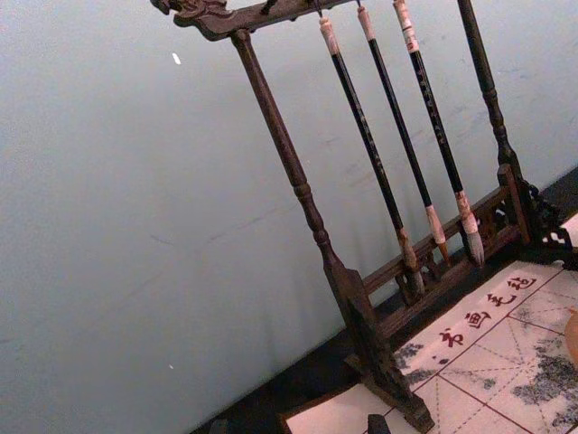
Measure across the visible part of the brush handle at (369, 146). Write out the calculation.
Physical size ≈ 16.8 cm
Endpoints: (322, 17), (400, 229)
Size in pixels = sqrt((400 - 322)^2 + (229 - 17)^2) = 226 px
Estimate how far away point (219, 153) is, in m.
0.363
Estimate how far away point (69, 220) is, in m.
0.328
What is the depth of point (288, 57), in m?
0.369
